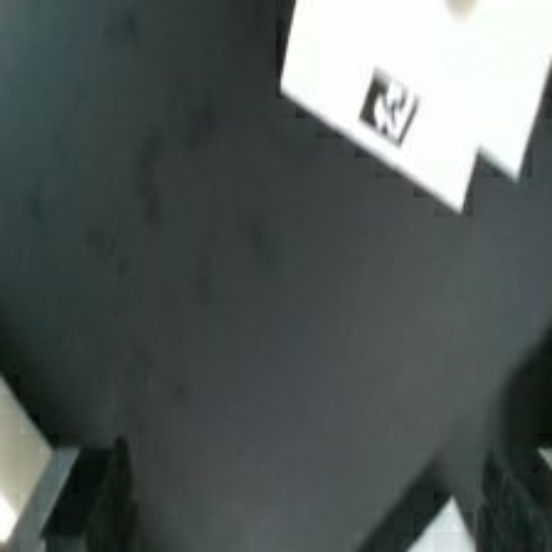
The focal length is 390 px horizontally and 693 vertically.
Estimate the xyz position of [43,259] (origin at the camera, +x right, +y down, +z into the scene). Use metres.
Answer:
(-0.114, -0.003, 0.189)

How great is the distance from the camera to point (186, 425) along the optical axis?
204 millimetres

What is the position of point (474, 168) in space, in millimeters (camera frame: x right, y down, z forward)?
(90, -27, 181)

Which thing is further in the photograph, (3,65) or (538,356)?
(538,356)

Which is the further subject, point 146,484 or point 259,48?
point 146,484

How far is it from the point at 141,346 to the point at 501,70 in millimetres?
167

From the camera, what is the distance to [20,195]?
18.3 cm

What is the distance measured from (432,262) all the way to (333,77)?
70mm

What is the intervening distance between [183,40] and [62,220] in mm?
76

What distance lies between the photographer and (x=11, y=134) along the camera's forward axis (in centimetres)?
17.9

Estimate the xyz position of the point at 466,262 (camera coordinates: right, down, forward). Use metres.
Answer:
(0.090, -0.002, 0.189)

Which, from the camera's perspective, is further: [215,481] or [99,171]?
[215,481]

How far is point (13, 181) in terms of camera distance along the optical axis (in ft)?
0.60

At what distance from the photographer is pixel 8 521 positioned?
17.7 cm

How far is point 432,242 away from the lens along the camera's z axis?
187mm

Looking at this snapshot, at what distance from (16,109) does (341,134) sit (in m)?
0.15

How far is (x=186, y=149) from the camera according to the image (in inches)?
7.06

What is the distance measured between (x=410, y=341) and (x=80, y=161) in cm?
16.6

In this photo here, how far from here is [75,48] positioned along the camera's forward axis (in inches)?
6.77

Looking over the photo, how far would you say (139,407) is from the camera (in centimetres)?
20.2

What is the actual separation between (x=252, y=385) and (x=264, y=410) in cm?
1.0
